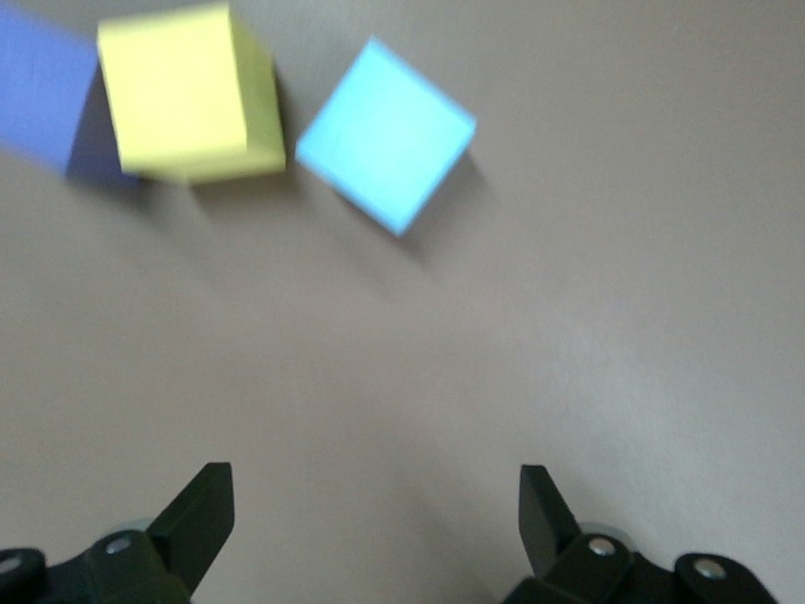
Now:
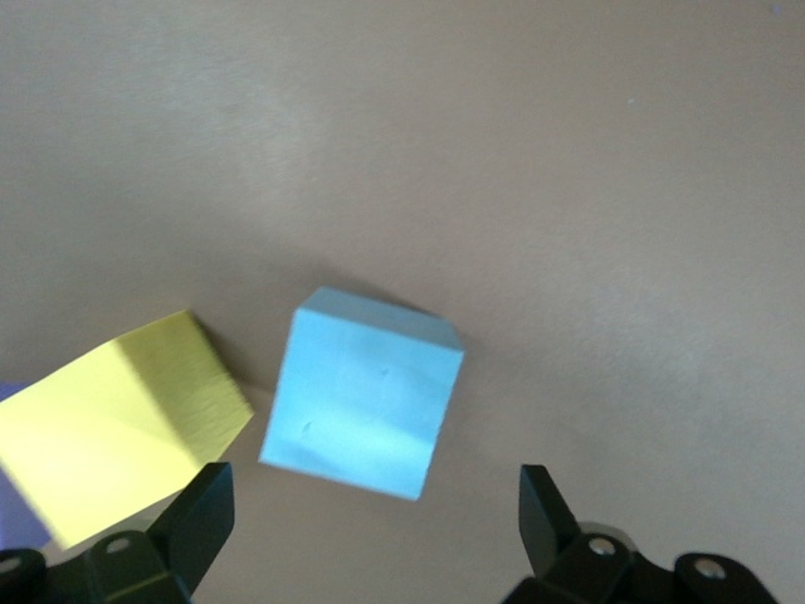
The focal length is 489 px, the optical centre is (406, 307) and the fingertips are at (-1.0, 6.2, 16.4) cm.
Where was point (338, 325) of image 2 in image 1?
[392, 71]
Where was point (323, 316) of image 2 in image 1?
[385, 60]
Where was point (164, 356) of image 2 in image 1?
[249, 66]
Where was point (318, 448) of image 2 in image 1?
[341, 158]
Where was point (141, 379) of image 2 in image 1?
[235, 58]
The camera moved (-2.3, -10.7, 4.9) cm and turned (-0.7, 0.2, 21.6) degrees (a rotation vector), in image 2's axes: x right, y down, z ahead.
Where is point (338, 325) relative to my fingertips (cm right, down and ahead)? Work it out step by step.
Match in image 1: (392, 71)
Lens distortion: small
Without the rotation = (392, 71) rotated by (0.7, -0.2, -21.6) degrees = (303, 86)
Parallax in y = 86 - 325 = -239 px
Pixels from centre = 86 - 307 = -221 px
Depth = (focal length * move down - pixels from centre * move ahead) / parallax = (489 * (-10.7) - (-221) * 4.9) / (-239) = (-5232.3 - (-1082.9)) / (-239) = -4149.4 / (-239) = 17.4 cm
Right of the camera = (x - centre x) * depth / focal length = (338 - 406) * 17.4 / 489 = -2.4 cm
Down from the camera = (y - centre y) * depth / focal length = (325 - 307) * 17.4 / 489 = 0.6 cm
From the fingertips = (right, down, depth) - fingertips = (-2.4, 0.6, 17.4) - (-1.0, 6.2, 16.4) = (-1.4, -5.6, 1.0) cm
Would the fingertips close on that exact spot? no
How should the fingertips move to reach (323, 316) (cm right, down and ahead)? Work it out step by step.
Match in image 1: (385, 60)
Lens distortion: small
Without the rotation = (385, 60) rotated by (0.7, -0.2, -21.6) degrees = (292, 78)
Parallax in y = 78 - 316 = -238 px
Pixels from centre = 78 - 307 = -229 px
Depth = (focal length * move down - pixels from centre * move ahead) / parallax = (489 * (-10.7) - (-229) * 4.9) / (-238) = (-5232.3 - (-1122.1)) / (-238) = -4110.2 / (-238) = 17.3 cm
Right of the camera = (x - centre x) * depth / focal length = (323 - 406) * 17.3 / 489 = -2.9 cm
Down from the camera = (y - centre y) * depth / focal length = (316 - 307) * 17.3 / 489 = 0.3 cm
From the fingertips = (right, down, depth) - fingertips = (-2.9, 0.3, 17.3) - (-1.0, 6.2, 16.4) = (-1.9, -5.9, 0.9) cm
Would the fingertips close on that exact spot? no
